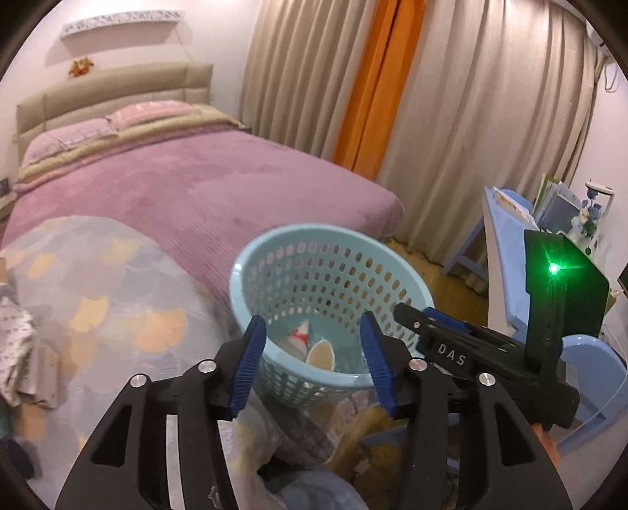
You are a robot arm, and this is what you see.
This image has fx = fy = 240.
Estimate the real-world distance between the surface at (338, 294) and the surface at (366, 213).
As the crow flies, the surface at (338, 294) to the surface at (366, 213) is 56.2 centimeters.
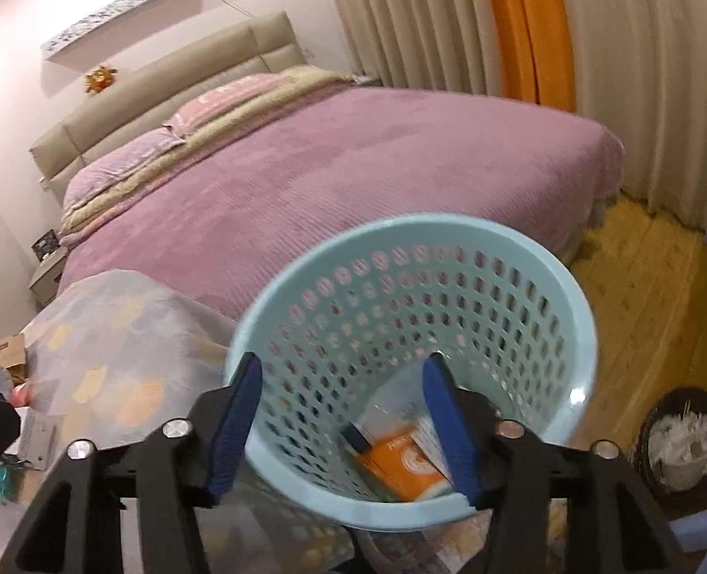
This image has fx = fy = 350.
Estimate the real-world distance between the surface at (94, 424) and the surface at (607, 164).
As the crow flies, the surface at (94, 424) to the surface at (607, 164) is 126.1 centimeters.
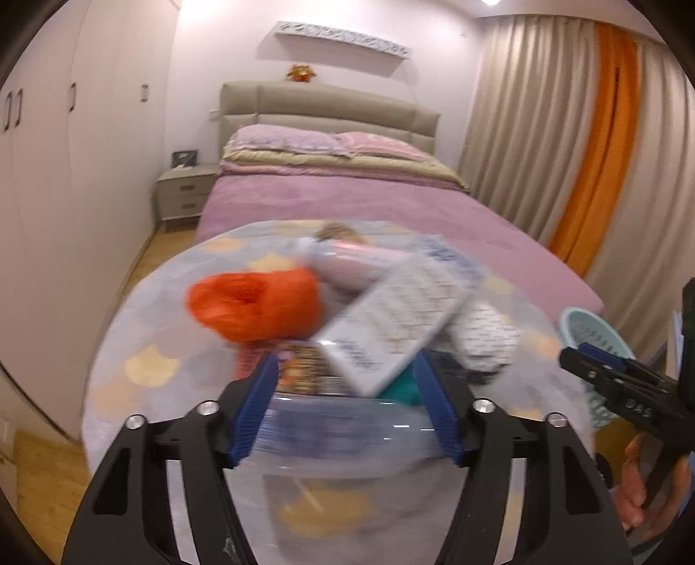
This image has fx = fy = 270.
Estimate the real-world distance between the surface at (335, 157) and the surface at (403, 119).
As the crow flies, the surface at (335, 157) to the surface at (403, 119) is 103.1 centimeters.
